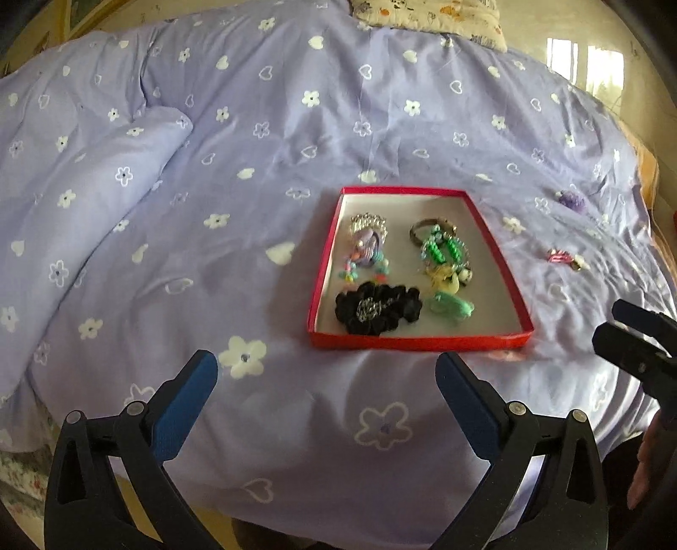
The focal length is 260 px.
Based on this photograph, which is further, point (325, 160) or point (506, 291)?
point (325, 160)

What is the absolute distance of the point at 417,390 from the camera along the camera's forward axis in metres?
0.170

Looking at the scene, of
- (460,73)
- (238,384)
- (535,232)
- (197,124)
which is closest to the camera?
(238,384)

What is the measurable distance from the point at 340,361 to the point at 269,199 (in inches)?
12.26

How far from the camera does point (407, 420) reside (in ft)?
0.522

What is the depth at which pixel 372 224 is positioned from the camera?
0.355m

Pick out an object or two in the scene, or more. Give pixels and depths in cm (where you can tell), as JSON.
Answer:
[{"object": "glossy floor", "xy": [593, 63]}, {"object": "bed", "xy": [295, 126], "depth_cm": 52.6}]

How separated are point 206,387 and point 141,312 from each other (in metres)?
0.239

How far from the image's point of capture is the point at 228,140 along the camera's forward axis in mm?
542

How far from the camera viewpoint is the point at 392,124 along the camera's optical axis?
1.712 feet

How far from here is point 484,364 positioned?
0.176 metres

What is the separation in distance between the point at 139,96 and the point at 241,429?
886 millimetres

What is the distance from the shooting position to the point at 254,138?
53.8cm

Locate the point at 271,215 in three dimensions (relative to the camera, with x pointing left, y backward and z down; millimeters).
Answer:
(84, -387, -96)

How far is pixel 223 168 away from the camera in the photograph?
1.649 feet

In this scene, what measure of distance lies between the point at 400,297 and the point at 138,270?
355mm

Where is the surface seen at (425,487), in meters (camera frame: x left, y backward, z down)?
(-0.067, -0.125, 0.142)

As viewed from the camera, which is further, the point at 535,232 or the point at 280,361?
the point at 535,232
